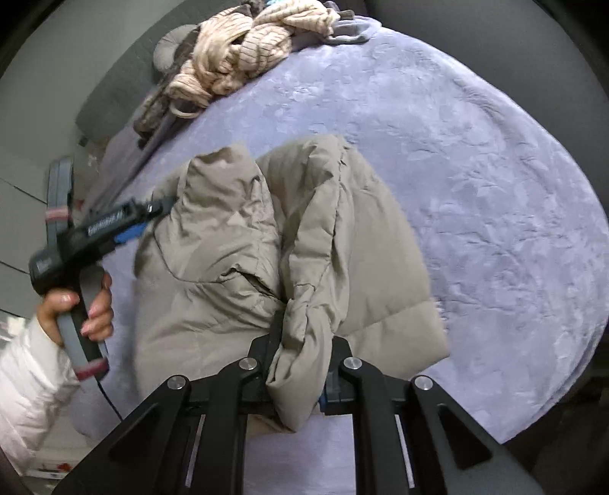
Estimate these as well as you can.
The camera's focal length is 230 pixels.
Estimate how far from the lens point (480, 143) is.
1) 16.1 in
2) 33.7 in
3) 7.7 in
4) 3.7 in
3)

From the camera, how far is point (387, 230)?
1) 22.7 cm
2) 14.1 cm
2)

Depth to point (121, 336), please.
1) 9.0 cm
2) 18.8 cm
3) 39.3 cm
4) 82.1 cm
3)

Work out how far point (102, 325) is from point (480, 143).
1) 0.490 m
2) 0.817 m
1)

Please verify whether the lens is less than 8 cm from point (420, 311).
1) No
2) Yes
1)

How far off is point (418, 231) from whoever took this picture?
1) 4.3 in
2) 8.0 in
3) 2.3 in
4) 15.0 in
2)

